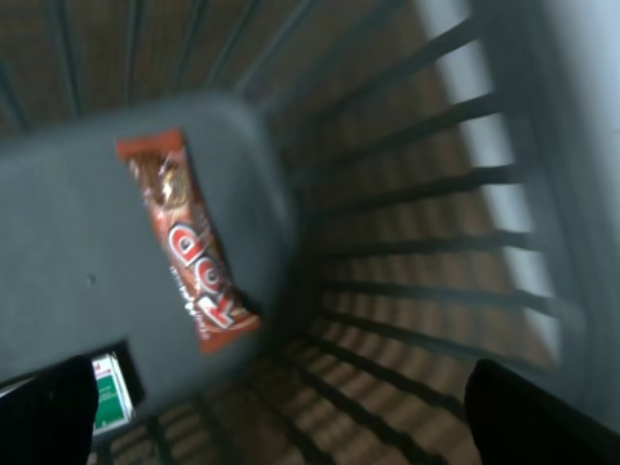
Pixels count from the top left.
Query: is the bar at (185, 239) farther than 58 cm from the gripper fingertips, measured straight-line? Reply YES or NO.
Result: NO
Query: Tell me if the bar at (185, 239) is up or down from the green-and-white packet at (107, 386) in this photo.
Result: up
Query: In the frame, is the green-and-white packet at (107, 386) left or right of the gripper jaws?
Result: left
